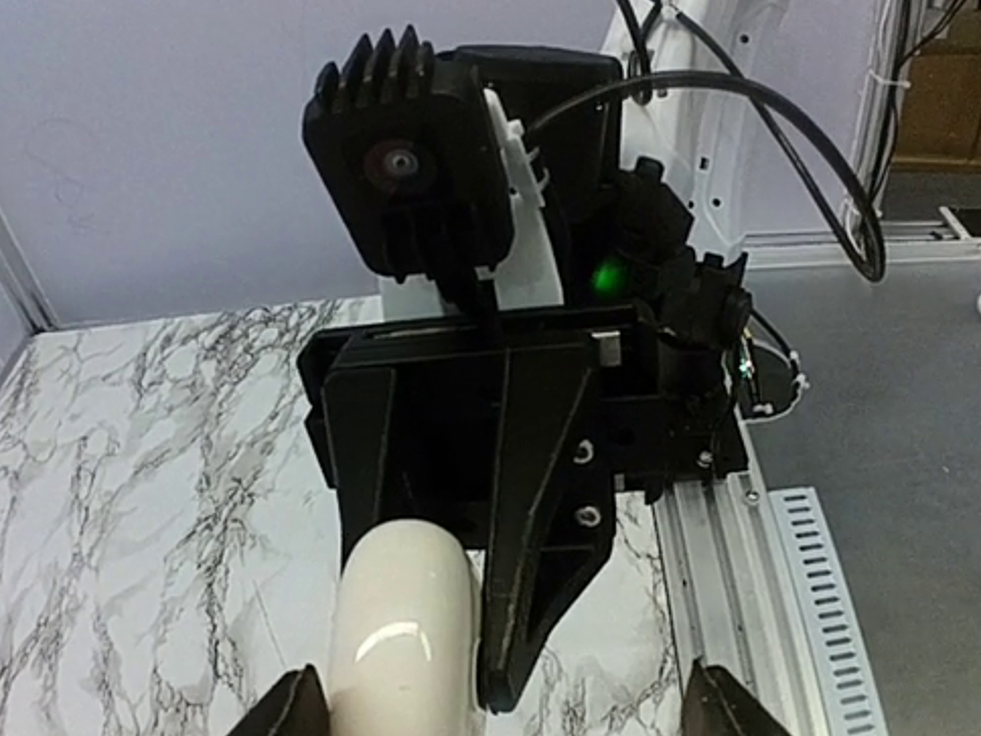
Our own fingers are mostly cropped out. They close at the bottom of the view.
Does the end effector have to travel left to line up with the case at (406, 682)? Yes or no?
yes
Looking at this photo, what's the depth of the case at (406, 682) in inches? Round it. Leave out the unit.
4
